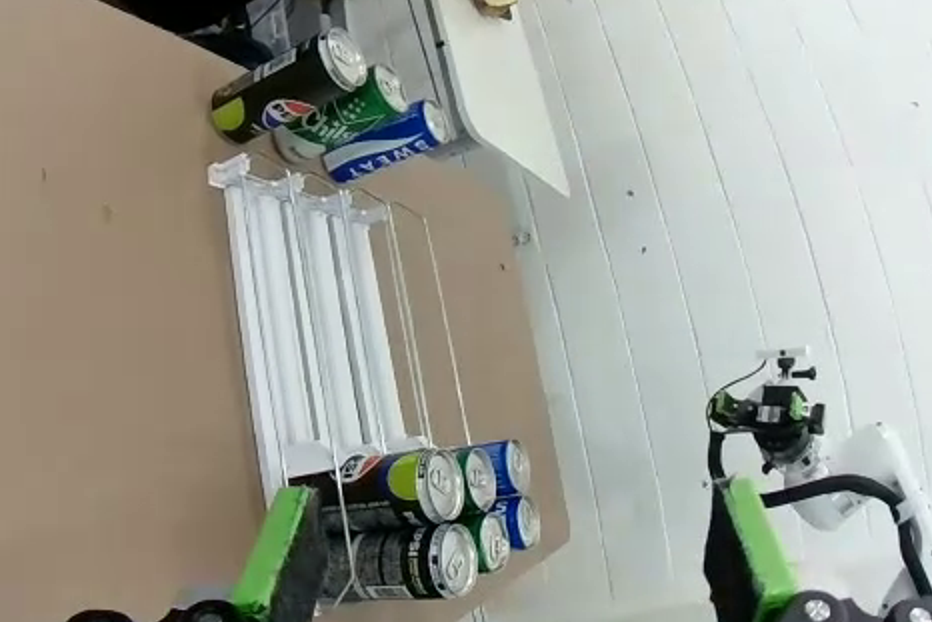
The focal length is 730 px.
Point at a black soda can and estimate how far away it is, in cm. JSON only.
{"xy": [323, 69], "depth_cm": 57.4}
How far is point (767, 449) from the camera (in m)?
0.807
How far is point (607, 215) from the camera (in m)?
2.043
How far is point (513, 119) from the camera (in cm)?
144.7
